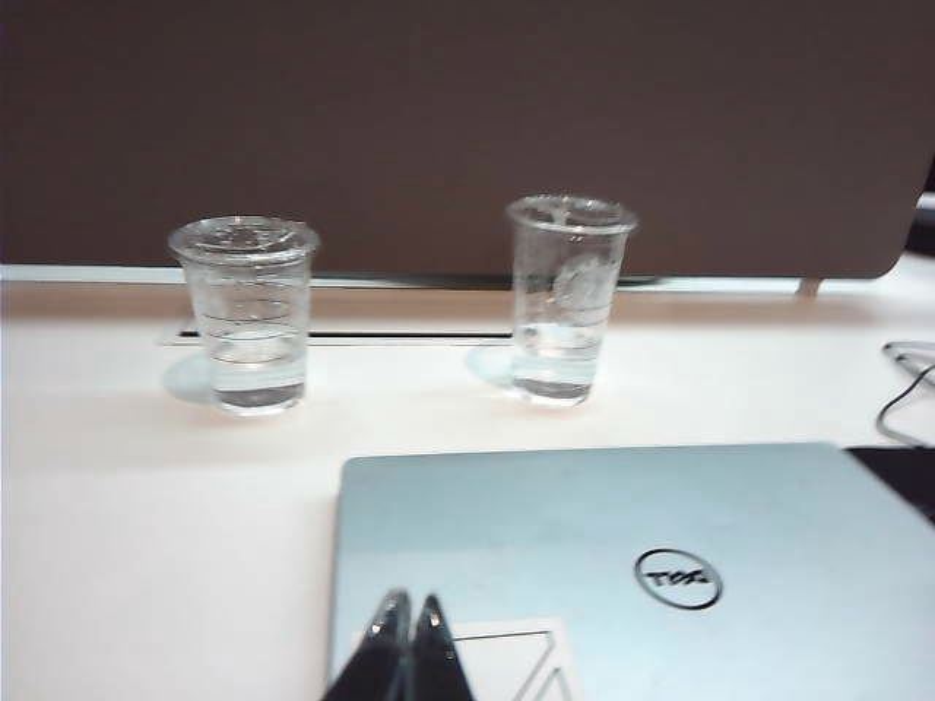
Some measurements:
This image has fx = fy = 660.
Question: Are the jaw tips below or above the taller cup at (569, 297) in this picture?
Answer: Below

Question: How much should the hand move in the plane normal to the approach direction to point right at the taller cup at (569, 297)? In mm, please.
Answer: Right by 69 mm / down by 115 mm

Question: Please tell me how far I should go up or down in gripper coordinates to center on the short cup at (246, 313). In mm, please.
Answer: Down by 111 mm

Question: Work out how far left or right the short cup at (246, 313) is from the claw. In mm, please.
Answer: Left by 148 mm

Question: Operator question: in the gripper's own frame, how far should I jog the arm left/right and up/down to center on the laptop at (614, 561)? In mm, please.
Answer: Right by 74 mm / down by 172 mm

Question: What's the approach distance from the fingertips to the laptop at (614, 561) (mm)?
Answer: Around 175 mm

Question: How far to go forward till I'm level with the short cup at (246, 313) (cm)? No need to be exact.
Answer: Around 33 cm

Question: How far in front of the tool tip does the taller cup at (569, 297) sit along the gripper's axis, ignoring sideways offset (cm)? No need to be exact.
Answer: Around 37 cm

